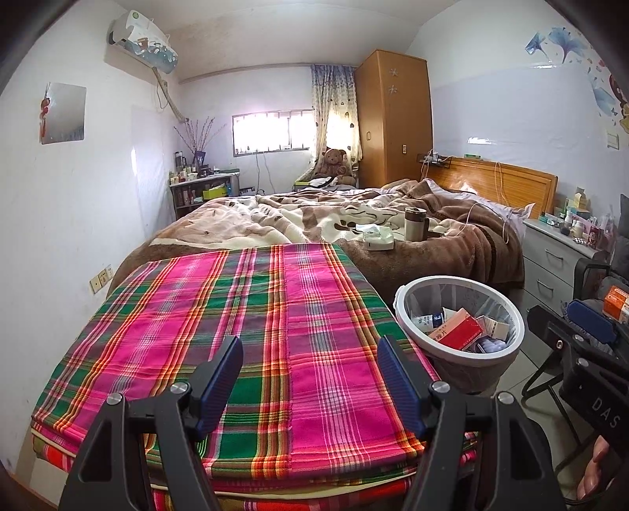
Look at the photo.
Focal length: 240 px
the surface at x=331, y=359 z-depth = 27.9 cm
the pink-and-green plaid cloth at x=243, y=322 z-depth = 35.3 cm
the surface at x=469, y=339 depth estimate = 31.6 cm
